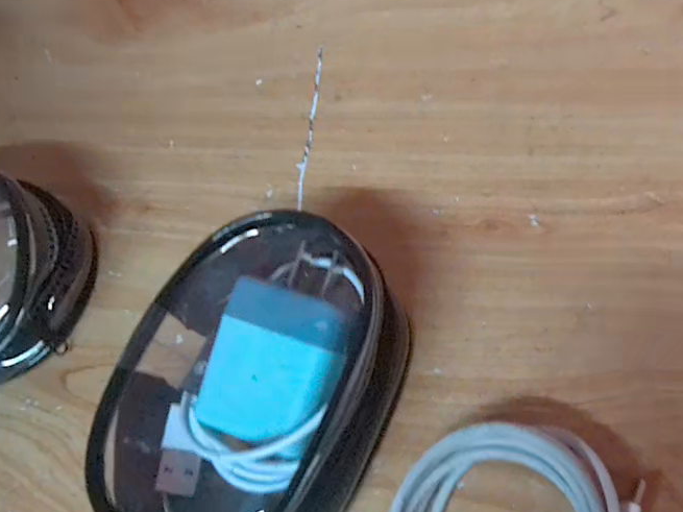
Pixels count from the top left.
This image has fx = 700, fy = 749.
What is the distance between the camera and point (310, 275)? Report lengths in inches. About 9.2 in.
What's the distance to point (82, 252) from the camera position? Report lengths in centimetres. About 31.3 cm.
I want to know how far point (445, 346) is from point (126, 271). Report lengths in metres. About 0.139 m.
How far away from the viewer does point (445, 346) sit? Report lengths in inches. About 9.4 in.
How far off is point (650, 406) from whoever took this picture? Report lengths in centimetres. About 19.9 cm.
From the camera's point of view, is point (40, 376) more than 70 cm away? Nope.
